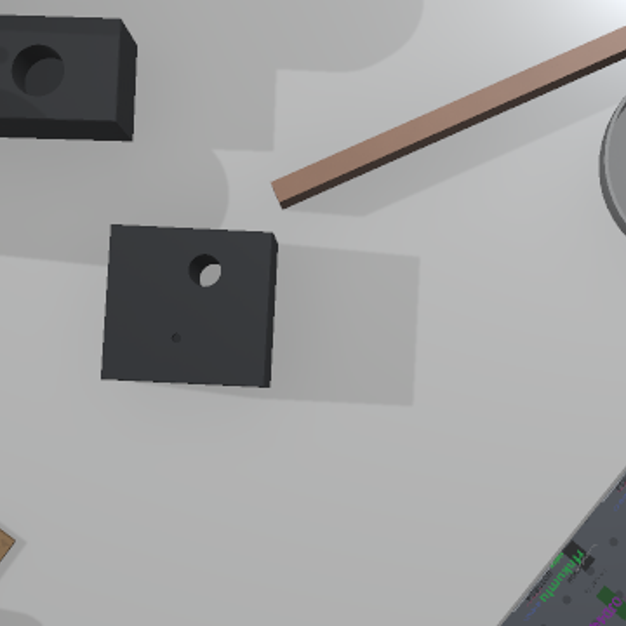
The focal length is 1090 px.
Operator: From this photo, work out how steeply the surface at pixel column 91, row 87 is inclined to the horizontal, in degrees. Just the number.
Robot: 0
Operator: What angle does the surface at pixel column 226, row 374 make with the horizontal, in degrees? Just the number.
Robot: 1
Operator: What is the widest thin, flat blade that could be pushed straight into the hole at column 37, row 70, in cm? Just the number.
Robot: 2.4
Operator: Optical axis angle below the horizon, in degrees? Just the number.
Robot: 85
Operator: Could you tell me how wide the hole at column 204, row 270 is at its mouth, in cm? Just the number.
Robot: 1.4
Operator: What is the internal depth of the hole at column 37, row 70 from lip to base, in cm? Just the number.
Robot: 2.0
